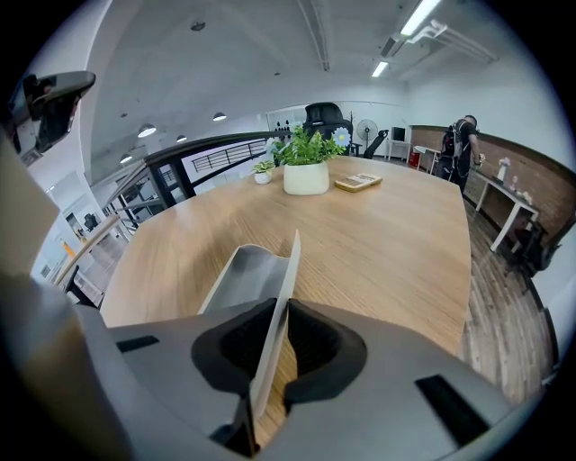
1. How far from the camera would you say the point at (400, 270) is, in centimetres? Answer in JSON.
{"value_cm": 14.0}
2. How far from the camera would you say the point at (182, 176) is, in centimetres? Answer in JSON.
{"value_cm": 62.6}
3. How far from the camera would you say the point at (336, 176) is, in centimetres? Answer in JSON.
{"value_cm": 45.7}
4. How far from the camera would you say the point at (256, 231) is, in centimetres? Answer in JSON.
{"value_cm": 25.5}
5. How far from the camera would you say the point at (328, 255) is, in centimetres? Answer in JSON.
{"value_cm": 18.4}
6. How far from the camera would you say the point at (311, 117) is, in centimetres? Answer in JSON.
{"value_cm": 90.3}
